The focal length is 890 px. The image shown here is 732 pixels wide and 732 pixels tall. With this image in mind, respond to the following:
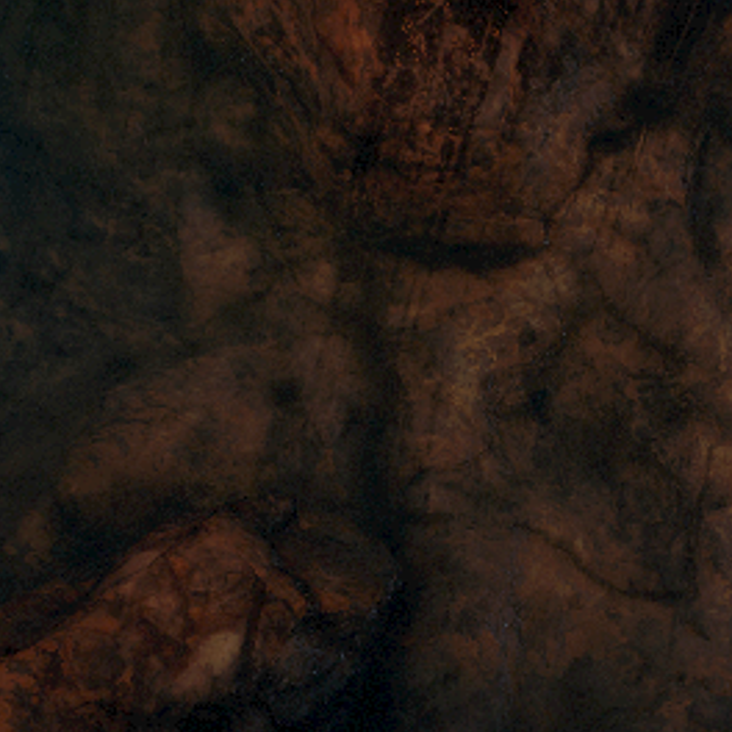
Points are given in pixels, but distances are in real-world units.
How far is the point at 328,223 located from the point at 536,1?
6.29 ft

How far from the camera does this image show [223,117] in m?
6.61

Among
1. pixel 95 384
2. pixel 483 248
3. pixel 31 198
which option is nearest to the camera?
pixel 483 248

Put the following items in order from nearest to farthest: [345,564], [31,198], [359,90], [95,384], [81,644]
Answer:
1. [81,644]
2. [345,564]
3. [359,90]
4. [95,384]
5. [31,198]

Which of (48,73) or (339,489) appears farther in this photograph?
(48,73)

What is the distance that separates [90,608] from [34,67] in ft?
15.1

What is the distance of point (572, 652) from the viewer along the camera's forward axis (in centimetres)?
548

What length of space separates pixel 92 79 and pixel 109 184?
720 millimetres

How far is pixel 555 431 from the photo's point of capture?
6396mm

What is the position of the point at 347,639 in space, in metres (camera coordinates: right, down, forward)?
(-0.06, 1.37, 4.47)

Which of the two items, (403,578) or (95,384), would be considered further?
(95,384)

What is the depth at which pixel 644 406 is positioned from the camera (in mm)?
5993

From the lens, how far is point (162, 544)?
4.36 metres

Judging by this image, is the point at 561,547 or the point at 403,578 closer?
the point at 403,578

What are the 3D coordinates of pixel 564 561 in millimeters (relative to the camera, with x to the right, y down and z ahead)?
(1342, 1319, 5739)

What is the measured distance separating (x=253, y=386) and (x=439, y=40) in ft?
8.74

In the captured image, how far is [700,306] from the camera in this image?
547 centimetres

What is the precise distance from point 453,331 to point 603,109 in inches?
67.0

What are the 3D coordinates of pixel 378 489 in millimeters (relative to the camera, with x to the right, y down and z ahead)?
(125, 832, 5952)

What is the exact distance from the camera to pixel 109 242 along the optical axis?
24.6 feet

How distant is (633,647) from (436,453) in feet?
5.86

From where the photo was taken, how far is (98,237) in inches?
296

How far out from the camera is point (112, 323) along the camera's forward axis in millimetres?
7437
